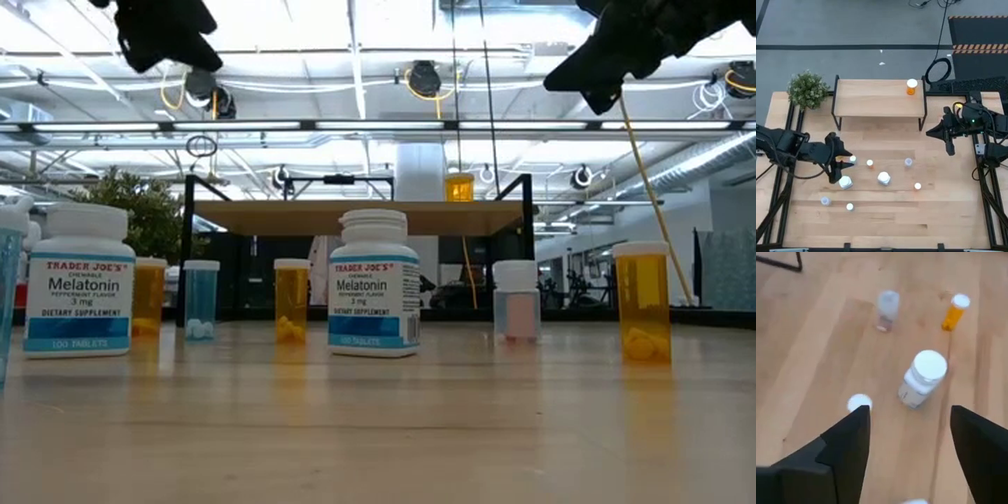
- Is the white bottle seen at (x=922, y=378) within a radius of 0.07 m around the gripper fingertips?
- no
